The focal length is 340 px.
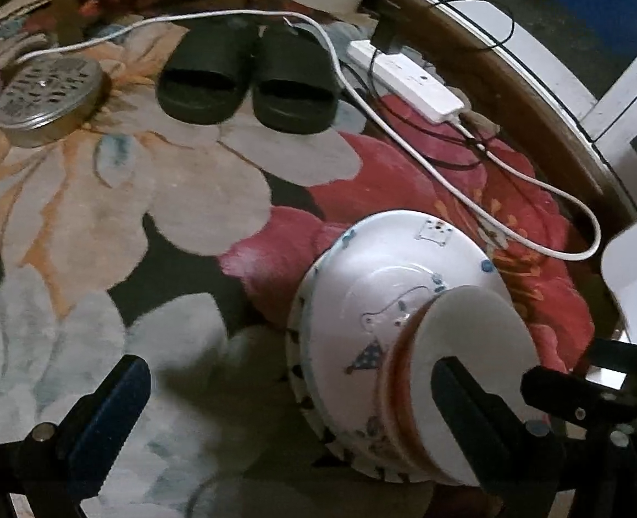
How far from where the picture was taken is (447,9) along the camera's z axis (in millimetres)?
491

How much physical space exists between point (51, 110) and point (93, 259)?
6.62 inches

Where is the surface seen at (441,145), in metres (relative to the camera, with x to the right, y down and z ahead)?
(0.163, -0.147, 0.406)

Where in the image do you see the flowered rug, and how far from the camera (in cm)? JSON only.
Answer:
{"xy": [76, 204], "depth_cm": 23.6}

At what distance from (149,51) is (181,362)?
0.401 m

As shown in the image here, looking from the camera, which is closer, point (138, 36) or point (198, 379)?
point (198, 379)

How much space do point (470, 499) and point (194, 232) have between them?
1.067 ft

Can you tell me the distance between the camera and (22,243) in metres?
0.205

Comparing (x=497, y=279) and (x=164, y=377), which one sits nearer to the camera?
(x=164, y=377)

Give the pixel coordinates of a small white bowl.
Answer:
(477, 369)

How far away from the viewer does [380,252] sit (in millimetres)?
250

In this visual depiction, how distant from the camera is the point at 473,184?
391 mm

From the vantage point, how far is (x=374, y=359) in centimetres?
22.0

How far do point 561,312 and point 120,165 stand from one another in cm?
51.5

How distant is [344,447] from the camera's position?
181mm

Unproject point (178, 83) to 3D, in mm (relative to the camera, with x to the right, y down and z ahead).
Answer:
(-146, -189, 304)

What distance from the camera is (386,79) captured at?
424 millimetres

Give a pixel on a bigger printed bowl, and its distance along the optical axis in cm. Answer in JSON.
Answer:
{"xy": [367, 303], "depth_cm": 23.5}

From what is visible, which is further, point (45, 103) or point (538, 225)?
point (538, 225)

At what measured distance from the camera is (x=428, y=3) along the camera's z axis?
1.643ft
